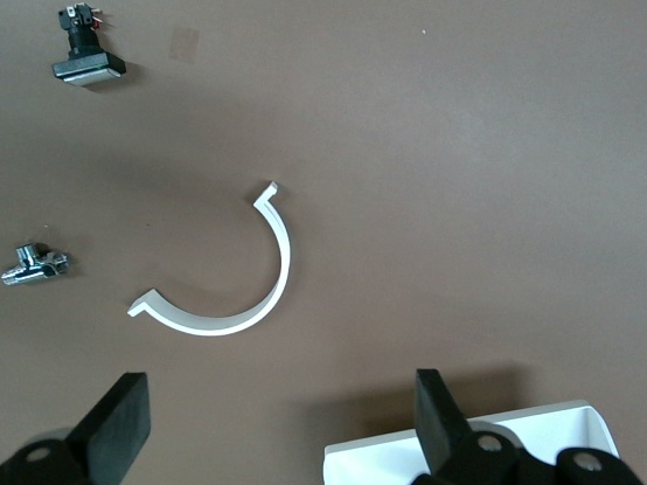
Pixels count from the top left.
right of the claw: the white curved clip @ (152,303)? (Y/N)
N
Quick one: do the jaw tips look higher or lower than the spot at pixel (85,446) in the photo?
higher
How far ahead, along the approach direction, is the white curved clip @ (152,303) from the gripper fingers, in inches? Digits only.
11.1
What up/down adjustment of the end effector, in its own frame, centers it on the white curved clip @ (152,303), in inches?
down: 2.2
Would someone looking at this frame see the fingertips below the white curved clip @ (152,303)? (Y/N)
Y
